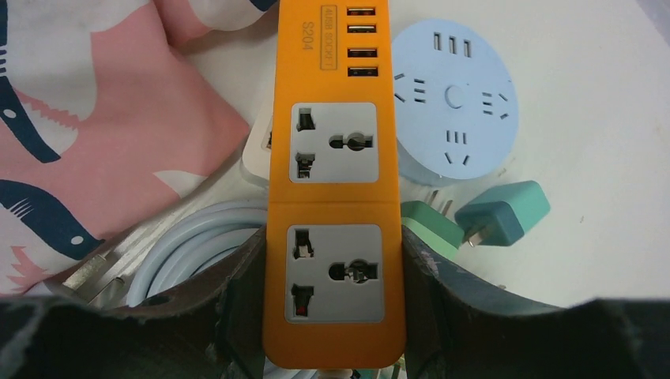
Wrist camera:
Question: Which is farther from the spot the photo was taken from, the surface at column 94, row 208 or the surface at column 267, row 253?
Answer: the surface at column 94, row 208

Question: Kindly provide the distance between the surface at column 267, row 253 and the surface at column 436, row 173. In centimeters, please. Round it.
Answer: 13 cm

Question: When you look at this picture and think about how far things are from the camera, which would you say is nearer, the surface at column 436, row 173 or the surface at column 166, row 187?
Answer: the surface at column 166, row 187

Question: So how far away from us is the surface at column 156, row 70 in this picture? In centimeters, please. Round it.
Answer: 15 cm

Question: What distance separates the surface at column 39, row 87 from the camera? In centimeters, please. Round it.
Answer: 14 cm

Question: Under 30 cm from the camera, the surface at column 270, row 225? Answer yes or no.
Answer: yes

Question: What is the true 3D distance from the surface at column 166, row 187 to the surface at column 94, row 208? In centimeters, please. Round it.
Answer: 3 cm

